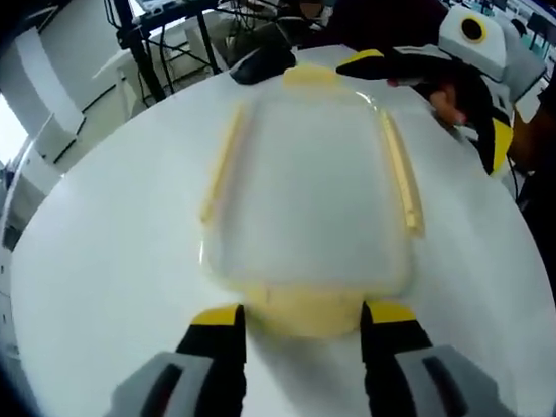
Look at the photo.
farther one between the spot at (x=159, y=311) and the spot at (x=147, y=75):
The spot at (x=147, y=75).
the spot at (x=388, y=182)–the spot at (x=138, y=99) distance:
275.5 centimetres.
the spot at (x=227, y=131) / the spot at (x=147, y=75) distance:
42.8 centimetres.
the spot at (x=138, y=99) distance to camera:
185.4 centimetres.
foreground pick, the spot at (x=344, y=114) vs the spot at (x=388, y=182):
The spot at (x=388, y=182).
